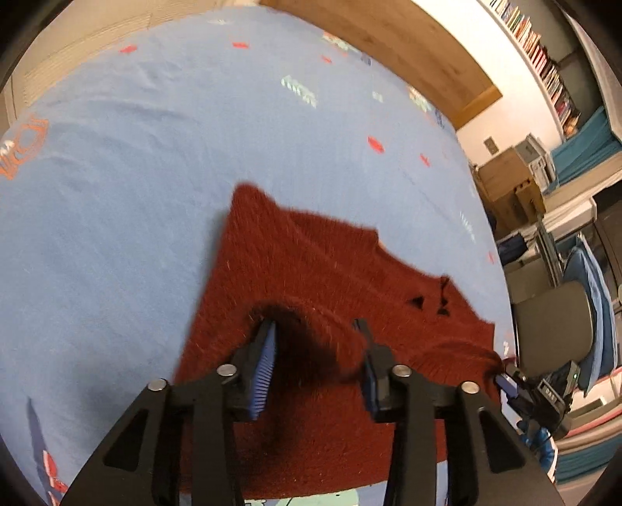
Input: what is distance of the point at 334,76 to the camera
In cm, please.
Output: In this image, the depth of the point at 334,76 is roughly 60.4 cm.
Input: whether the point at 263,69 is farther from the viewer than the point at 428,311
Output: yep
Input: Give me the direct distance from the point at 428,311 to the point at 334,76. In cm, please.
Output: The segment joining the point at 428,311 and the point at 334,76 has a length of 74.0 cm.
